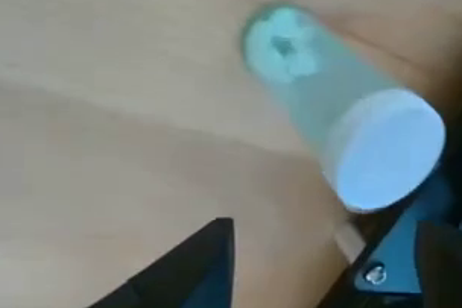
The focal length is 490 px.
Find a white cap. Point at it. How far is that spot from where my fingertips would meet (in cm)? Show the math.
Where the fingertips would meet: pixel (336, 235), depth: about 10.9 cm
White cap: pixel (386, 154), depth: about 10.2 cm
Ahead = object depth - fingertip depth = 10.2 - 10.9 = -0.7 cm
Right of the fingertips: about 1.0 cm
Down from the fingertips: about -1.8 cm
Total distance = sqrt(ahead^2 + right^2 + down^2) = sqrt((-0.7)^2 + 1.0^2 + (-1.8)^2) = 2.2 cm
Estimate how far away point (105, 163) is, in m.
0.148
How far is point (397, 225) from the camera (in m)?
0.190
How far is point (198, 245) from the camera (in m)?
0.085
